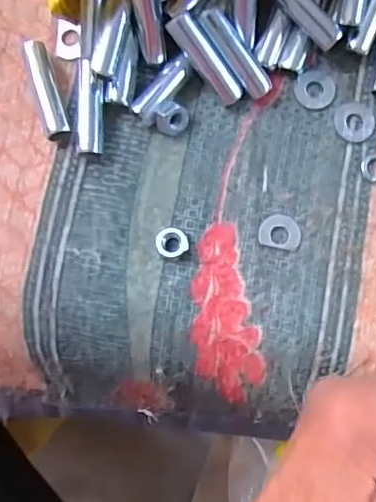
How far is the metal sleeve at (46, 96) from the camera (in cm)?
24.8
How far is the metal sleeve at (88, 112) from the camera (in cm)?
24.8
